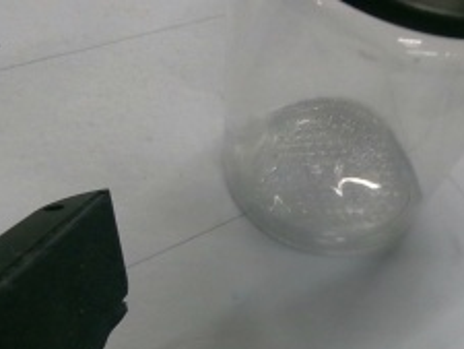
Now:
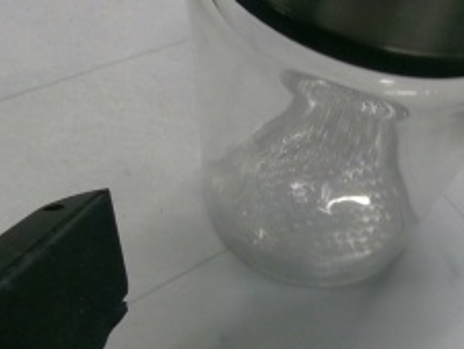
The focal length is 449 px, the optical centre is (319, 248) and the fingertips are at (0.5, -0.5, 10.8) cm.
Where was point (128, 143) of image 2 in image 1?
[151, 111]
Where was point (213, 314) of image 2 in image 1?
[227, 275]
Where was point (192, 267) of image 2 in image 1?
[209, 229]
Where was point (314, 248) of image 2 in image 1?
[326, 218]
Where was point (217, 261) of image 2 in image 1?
[233, 225]
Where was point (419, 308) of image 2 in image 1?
[423, 281]
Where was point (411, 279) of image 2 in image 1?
[417, 254]
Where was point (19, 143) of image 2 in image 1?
[46, 104]
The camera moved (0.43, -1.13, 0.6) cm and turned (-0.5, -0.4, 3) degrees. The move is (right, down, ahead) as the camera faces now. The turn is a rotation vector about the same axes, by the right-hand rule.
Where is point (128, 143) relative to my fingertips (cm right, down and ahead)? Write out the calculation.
Match in image 1: (151, 111)
Lens distortion: small
Corrected for the turn = (151, 111) rotated by (0.5, 0.4, -3) degrees = (147, 116)
Parallax in y = 116 - 143 = -27 px
Pixels from centre = 116 - 248 = -132 px
Depth = (focal length · move down - pixels from centre · move ahead) / parallax = (449 · (-1.13) - (-132) · 0.6) / (-27) = (-507.37 - (-79.2)) / (-27) = -428.17 / (-27) = 15.9 cm
Right of the camera = (x - centre x) · depth / focal length = (128 - 319) · 15.9 / 449 = -6.8 cm
Down from the camera = (y - centre y) · depth / focal length = (143 - 248) · 15.9 / 449 = -3.7 cm
From the fingertips = (right, down, depth) - fingertips = (-6.8, -3.7, 15.9) - (0.5, -0.5, 10.8) = (-7.3, -3.2, 5.1) cm
Is that point where the fingertips would close? no
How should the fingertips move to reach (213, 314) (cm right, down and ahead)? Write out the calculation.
Match in image 1: (227, 275)
Lens distortion: small
Corrected for the turn = (227, 275) rotated by (0.5, 0.4, -3) degrees = (232, 276)
Parallax in y = 276 - 314 = -38 px
Pixels from centre = 276 - 248 = 28 px
Depth = (focal length · move down - pixels from centre · move ahead) / parallax = (449 · (-1.13) - 28 · 0.6) / (-38) = (-507.37 - 16.8) / (-38) = -524.17 / (-38) = 13.8 cm
Right of the camera = (x - centre x) · depth / focal length = (213 - 319) · 13.8 / 449 = -3.3 cm
Down from the camera = (y - centre y) · depth / focal length = (314 - 248) · 13.8 / 449 = 2.0 cm
From the fingertips = (right, down, depth) - fingertips = (-3.3, 2.0, 13.8) - (0.5, -0.5, 10.8) = (-3.8, 2.5, 3.0) cm
Is that point where the fingertips would close? no
